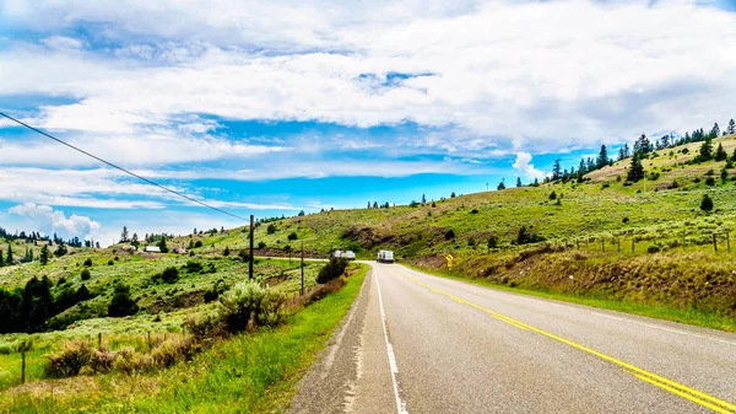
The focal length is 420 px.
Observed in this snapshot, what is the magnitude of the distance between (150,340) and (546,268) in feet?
83.3

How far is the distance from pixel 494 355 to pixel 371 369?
281 centimetres

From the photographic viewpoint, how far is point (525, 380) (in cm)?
732

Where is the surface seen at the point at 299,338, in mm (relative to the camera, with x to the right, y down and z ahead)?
(-2050, 3953, 12547)

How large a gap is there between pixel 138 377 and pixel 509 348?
9.97 meters

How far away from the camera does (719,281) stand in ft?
53.4

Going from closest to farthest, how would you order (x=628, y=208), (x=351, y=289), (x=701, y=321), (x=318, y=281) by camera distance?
1. (x=701, y=321)
2. (x=351, y=289)
3. (x=318, y=281)
4. (x=628, y=208)

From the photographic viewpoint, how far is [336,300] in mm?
23531

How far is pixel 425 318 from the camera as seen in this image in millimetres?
15398

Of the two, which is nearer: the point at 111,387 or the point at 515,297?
the point at 111,387

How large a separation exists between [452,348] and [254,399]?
502 cm

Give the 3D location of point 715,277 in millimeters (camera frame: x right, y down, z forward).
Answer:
(13916, 2798, 16672)

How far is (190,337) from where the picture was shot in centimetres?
1511

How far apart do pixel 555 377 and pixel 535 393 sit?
1.03 metres

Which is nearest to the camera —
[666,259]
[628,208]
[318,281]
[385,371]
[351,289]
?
[385,371]

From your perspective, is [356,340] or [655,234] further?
[655,234]

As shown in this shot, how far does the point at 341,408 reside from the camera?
20.9 feet

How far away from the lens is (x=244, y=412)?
254 inches

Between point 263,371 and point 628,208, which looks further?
point 628,208

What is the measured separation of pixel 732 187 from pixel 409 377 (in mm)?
94015

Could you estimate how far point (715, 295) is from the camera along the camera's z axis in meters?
15.7

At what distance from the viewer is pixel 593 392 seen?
21.4 feet

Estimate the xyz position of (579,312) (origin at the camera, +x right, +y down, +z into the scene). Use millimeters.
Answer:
(8261, 4119, 16266)
